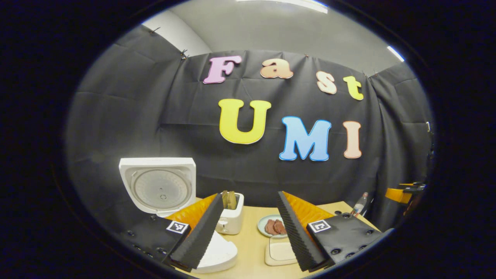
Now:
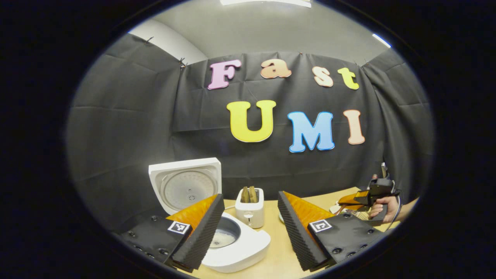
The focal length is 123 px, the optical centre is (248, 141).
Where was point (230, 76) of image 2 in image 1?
[228, 71]
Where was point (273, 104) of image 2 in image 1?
[268, 105]
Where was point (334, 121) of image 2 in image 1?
[332, 131]
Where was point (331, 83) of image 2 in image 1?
[334, 91]
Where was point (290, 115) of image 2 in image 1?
[284, 119]
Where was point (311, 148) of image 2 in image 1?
[303, 157]
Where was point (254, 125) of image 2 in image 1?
[245, 126]
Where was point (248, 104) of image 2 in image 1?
[241, 103]
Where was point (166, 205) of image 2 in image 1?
[138, 202]
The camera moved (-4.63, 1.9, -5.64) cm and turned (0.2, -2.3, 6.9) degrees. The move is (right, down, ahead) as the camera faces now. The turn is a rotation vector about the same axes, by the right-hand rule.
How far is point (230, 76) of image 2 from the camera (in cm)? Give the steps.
Same point in image 1: (228, 71)
Lens distortion: too large to triangulate
Depth ≈ 91.6 cm
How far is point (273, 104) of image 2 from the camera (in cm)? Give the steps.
Same point in image 1: (268, 105)
Lens distortion: too large to triangulate
Depth ≈ 84.3 cm
